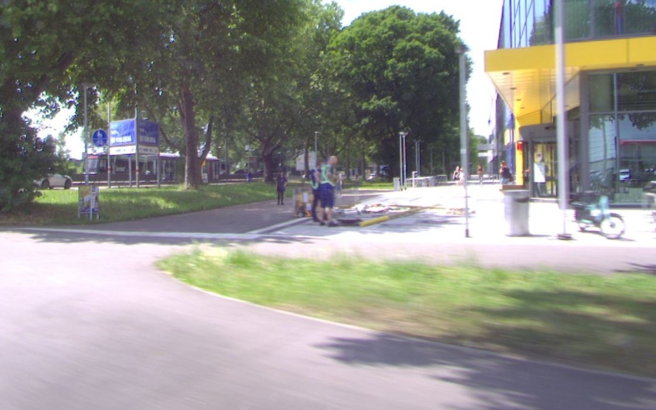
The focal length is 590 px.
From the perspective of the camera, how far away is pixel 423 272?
867 cm

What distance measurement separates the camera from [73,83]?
79.7 feet

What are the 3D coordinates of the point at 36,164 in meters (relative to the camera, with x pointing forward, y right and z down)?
(18.62, -9.69, -1.25)

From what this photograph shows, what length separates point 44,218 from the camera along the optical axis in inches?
728

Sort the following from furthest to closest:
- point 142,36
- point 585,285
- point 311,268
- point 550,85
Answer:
1. point 550,85
2. point 142,36
3. point 311,268
4. point 585,285

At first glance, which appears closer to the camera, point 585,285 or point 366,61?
point 585,285

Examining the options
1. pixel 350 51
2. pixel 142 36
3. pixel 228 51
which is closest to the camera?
pixel 142 36

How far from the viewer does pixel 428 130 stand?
206ft

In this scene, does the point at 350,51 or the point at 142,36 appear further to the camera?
the point at 350,51

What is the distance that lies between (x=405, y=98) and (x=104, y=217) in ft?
130

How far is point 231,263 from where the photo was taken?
8722 mm

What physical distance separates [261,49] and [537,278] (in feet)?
73.2

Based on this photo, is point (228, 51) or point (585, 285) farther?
point (228, 51)

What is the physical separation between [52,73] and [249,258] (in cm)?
1481

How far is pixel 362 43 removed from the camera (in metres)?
69.2

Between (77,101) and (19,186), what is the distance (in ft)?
23.6

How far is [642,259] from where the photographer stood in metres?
10.9

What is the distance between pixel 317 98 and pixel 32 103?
138 ft

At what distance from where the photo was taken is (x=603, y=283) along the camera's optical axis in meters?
8.17

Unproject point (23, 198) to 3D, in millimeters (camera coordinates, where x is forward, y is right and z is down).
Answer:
(18219, -9893, -151)

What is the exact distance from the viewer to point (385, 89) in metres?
56.2

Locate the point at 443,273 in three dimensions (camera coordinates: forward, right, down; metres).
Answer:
(8.82, 1.60, 0.92)

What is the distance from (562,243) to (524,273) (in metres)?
4.79
